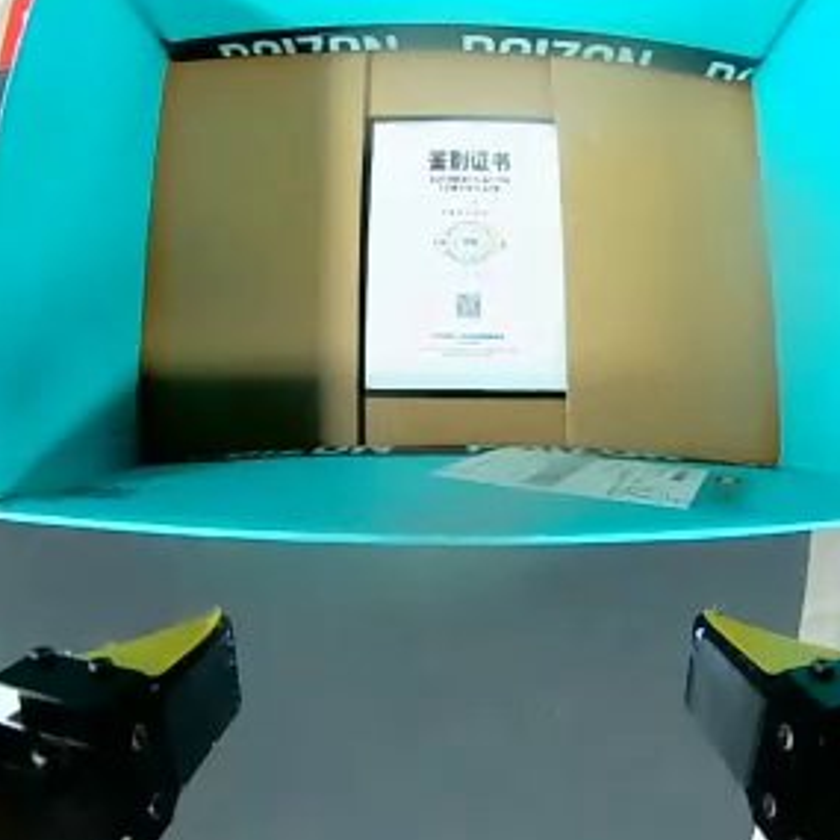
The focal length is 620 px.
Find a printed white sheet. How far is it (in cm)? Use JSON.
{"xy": [467, 252], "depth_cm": 34.7}
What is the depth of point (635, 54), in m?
0.33
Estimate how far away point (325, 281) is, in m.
0.34
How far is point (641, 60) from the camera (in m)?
0.33
